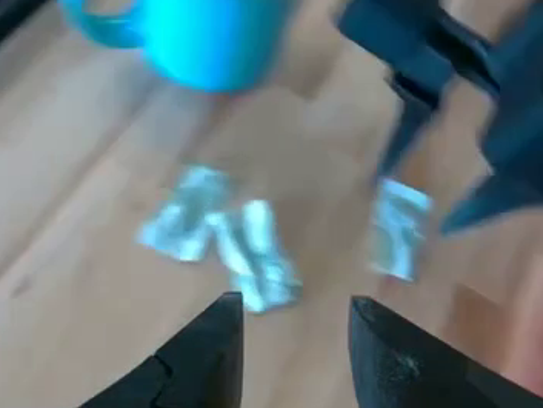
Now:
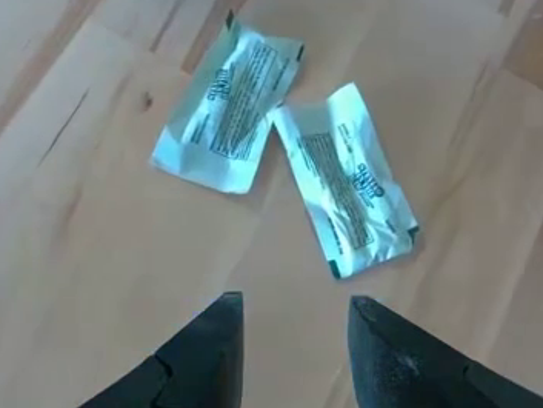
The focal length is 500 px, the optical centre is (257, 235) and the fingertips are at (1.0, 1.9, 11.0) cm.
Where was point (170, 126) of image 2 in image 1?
[151, 219]
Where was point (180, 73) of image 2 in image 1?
[157, 189]
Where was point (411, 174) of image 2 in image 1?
[298, 253]
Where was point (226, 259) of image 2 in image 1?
[182, 303]
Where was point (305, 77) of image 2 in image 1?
[233, 196]
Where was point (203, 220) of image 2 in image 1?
[168, 277]
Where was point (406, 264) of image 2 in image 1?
[294, 307]
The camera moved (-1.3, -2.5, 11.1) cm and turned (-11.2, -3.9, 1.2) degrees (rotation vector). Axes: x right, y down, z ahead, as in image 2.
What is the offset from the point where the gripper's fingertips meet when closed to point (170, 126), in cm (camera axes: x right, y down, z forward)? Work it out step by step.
In image 1: (151, 219)
Lens distortion: small, but the parallax is too slight for a reliable depth
Depth by eye: about 17.1 cm
Right of the camera = (x - centre x) * depth / focal length = (170 - 257) * 17.1 / 500 = -3.0 cm
Down from the camera = (y - centre y) * depth / focal length = (126 - 235) * 17.1 / 500 = -3.7 cm
From the fingertips = (right, down, depth) - fingertips = (-3.0, -3.7, 17.1) - (1.0, 1.9, 11.0) = (-4.0, -5.6, 6.1) cm
Between the fingers? no
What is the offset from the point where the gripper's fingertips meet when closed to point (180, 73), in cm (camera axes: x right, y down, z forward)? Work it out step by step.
In image 1: (157, 189)
Lens distortion: small, but the parallax is too slight for a reliable depth
Depth by eye: about 17.6 cm
Right of the camera = (x - centre x) * depth / focal length = (180 - 257) * 17.6 / 500 = -2.7 cm
Down from the camera = (y - centre y) * depth / focal length = (73 - 235) * 17.6 / 500 = -5.7 cm
From the fingertips = (right, down, depth) - fingertips = (-2.7, -5.7, 17.6) - (1.0, 1.9, 11.0) = (-3.7, -7.6, 6.6) cm
Between the fingers? no
